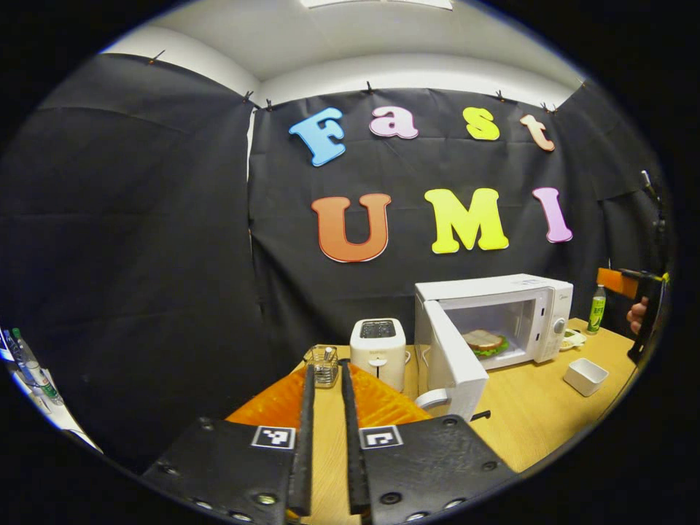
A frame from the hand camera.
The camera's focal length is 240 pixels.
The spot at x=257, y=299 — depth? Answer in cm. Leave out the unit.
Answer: 87.5
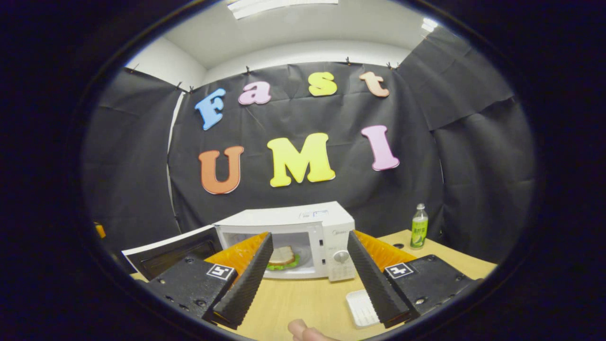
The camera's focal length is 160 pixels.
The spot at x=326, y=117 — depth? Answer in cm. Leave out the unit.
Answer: 82.8
